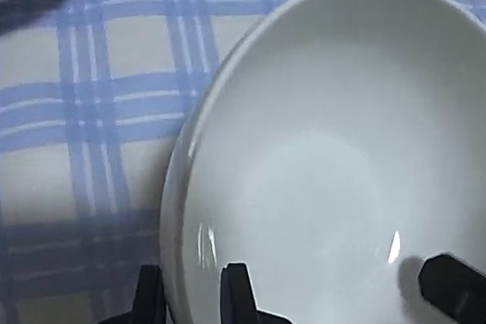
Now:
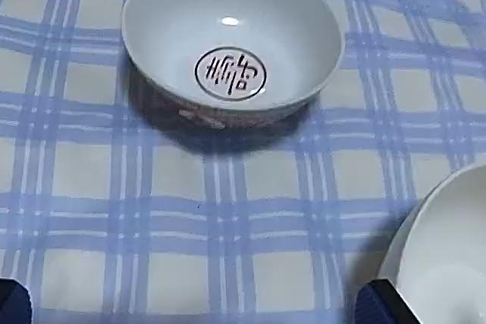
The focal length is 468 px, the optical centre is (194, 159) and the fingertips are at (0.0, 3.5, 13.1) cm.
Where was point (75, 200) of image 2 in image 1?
out of view
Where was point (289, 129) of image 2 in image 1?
[55, 1]
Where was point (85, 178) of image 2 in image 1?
out of view
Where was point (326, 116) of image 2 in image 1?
out of view
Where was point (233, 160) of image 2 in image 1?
out of view
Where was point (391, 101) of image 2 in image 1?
out of view
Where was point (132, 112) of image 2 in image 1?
out of view
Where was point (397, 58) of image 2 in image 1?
out of view
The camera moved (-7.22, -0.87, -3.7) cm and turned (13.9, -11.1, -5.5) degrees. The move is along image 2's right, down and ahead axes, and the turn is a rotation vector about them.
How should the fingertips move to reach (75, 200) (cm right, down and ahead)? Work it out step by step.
Match in image 1: out of view, so can't triangulate
Estimated depth ≈ 22.4 cm
Right of the camera = (x - centre x) * depth / focal length = (75 - 194) * 22.4 / 468 = -5.7 cm
Down from the camera = (y - centre y) * depth / focal length = (200 - 159) * 22.4 / 468 = 2.0 cm
Offset = (right, down, depth) - fingertips = (-5.7, 2.0, 22.4) - (0.0, 3.5, 13.1) = (-5.7, -1.5, 9.3) cm
Between the fingers? no
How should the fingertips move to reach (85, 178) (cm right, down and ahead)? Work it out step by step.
Match in image 1: out of view, so can't triangulate
Estimated depth ≈ 22.9 cm
Right of the camera ≈ -5.5 cm
Down from the camera ≈ 0.9 cm
Offset = (right, down, depth) - fingertips = (-5.5, 0.9, 22.9) - (0.0, 3.5, 13.1) = (-5.5, -2.6, 9.8) cm
Between the fingers? no
